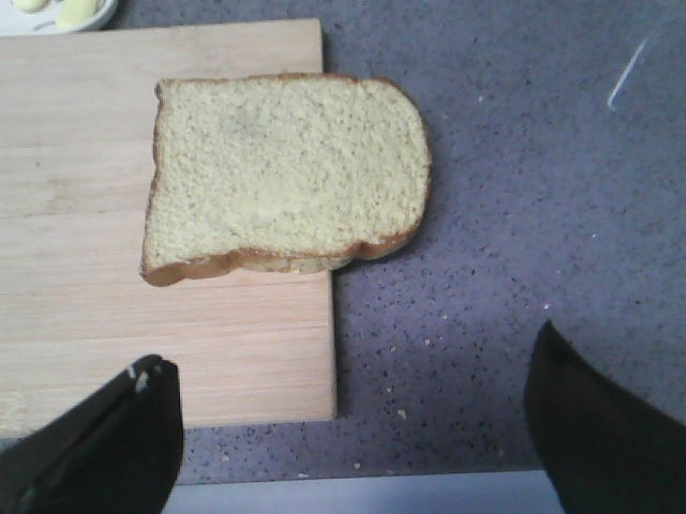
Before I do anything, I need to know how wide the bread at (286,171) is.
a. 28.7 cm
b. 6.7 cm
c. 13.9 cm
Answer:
c
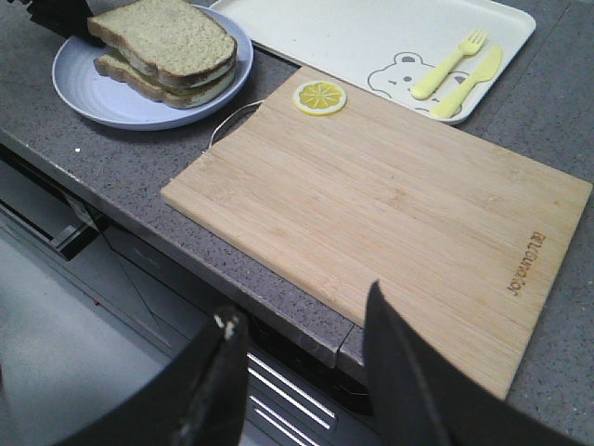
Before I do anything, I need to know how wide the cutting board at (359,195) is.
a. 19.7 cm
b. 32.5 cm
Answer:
b
